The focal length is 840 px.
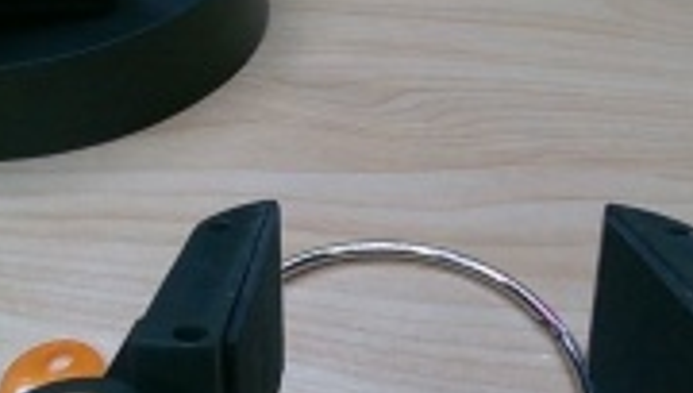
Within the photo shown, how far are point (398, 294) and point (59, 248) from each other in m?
0.086

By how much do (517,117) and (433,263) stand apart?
66 millimetres

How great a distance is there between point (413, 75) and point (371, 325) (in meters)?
0.104

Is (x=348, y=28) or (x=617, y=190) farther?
(x=348, y=28)

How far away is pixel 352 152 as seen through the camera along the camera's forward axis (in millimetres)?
237

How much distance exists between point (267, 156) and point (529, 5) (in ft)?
0.390

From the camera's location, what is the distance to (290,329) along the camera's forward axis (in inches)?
7.42

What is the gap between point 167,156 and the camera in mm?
239

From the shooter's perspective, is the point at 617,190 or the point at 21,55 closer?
the point at 617,190

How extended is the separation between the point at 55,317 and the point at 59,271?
0.015 metres

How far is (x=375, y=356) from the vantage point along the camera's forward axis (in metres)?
0.182

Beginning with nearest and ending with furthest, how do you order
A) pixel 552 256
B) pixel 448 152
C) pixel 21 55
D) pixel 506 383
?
pixel 506 383
pixel 552 256
pixel 448 152
pixel 21 55

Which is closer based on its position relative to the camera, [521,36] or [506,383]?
[506,383]

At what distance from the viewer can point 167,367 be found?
7.3cm

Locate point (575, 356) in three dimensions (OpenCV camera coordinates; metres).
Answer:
(0.049, 0.034, 0.176)

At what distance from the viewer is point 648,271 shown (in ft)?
0.289

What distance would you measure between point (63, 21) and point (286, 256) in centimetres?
14.4

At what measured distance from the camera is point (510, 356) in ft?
0.588

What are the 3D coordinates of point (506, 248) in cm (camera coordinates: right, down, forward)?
(3.9, 1.3, 20.5)

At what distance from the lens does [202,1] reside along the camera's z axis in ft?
0.805

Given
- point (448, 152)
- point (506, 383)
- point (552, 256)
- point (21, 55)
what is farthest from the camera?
point (21, 55)

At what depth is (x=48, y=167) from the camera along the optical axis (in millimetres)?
237

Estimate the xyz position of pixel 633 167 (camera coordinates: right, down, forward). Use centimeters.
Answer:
(7.8, -0.8, 22.7)
